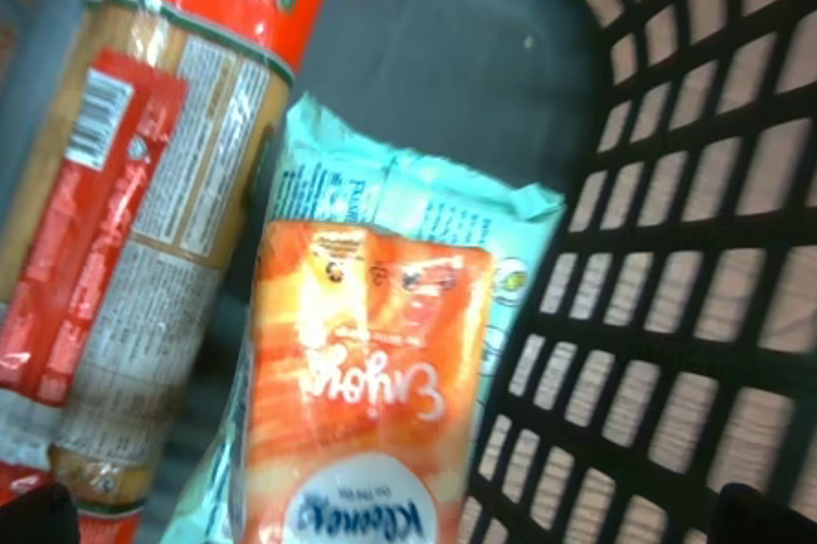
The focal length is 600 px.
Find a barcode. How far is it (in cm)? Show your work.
Pixel: (109, 92)
Opposite edges: (80, 162), (112, 78)
Apparent size = √((112 − 80)² + (162 − 78)²) = 90 px
Real size ≈ 3.2 cm
Depth = focal length × real size / apparent size = 600 × 3.2 / 90 = 21.3 cm
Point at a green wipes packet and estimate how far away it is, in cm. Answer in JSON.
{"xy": [349, 181], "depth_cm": 15.4}
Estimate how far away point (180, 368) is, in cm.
23.3
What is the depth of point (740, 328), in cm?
14.8
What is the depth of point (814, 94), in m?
0.149
